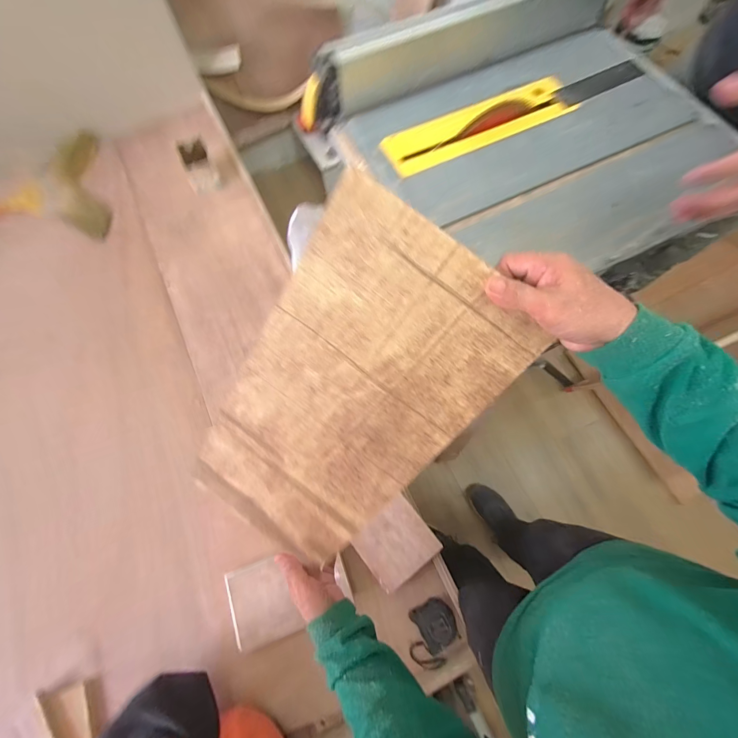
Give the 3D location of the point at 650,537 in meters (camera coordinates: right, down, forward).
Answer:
(0.990, 0.592, 1.160)

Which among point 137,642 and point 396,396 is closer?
point 396,396

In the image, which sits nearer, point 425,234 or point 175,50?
point 425,234

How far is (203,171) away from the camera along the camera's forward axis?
112.0cm

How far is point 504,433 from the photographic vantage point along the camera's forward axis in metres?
1.215

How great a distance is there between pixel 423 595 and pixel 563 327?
2.421 ft

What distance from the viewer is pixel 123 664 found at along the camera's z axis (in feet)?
2.610

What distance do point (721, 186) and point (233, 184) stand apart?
1.241m

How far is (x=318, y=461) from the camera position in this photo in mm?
429

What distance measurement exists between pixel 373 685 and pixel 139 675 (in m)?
0.775

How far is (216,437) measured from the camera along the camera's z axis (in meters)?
0.469

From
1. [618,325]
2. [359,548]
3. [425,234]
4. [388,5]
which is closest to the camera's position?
[618,325]

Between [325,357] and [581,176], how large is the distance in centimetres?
51.0

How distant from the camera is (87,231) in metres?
1.125

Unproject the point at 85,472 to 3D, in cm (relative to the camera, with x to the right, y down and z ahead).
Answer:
(-77.3, 28.2, 89.8)

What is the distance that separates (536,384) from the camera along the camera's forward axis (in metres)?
1.242

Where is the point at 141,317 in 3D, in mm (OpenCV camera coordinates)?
(-723, -164, 1045)

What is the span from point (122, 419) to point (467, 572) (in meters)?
1.134

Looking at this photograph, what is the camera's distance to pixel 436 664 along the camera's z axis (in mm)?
706

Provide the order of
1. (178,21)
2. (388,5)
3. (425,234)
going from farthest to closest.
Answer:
1. (388,5)
2. (178,21)
3. (425,234)

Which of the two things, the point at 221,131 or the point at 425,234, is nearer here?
the point at 425,234

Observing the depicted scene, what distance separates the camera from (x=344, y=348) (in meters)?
0.363

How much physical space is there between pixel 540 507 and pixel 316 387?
1.150 meters
